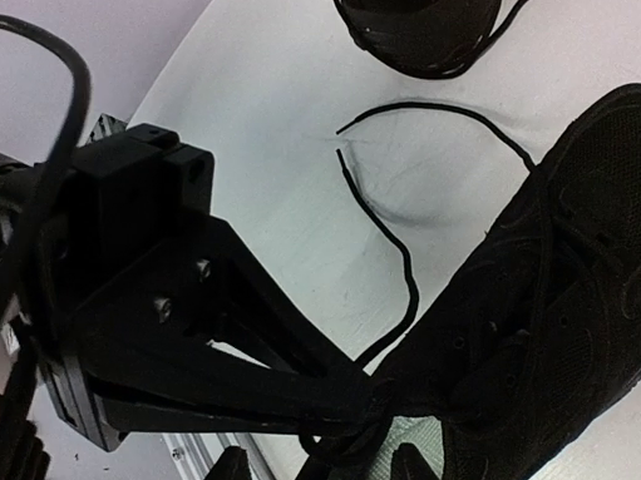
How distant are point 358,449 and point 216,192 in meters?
0.285

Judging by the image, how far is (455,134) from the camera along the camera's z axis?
265 millimetres

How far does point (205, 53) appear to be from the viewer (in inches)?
18.83

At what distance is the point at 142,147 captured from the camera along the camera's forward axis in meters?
0.121

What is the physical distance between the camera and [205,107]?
44.8cm

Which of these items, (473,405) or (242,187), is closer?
(473,405)

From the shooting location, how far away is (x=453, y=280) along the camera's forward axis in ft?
0.589

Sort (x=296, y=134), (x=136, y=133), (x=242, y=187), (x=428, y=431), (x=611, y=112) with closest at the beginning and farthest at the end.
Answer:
(x=136, y=133), (x=611, y=112), (x=428, y=431), (x=296, y=134), (x=242, y=187)

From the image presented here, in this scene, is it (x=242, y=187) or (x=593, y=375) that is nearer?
(x=593, y=375)

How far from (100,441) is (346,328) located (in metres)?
0.185

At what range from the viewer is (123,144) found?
0.119 metres

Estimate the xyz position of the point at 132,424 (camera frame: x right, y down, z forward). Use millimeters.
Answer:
(-58, 57, 116)

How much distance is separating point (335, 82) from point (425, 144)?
0.107 metres

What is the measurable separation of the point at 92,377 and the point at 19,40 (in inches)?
21.26

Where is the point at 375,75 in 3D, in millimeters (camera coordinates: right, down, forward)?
(42, -126, 315)

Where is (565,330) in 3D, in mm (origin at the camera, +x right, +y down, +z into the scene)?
(87, 32, 135)

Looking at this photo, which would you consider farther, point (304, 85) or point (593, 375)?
point (304, 85)

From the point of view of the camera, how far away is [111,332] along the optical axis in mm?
99

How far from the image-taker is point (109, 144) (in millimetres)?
117

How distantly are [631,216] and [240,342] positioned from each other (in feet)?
0.513

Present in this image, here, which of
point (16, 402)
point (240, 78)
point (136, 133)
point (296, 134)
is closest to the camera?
point (16, 402)

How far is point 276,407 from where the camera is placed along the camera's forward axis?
0.110 meters

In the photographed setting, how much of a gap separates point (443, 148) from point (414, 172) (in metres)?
0.025
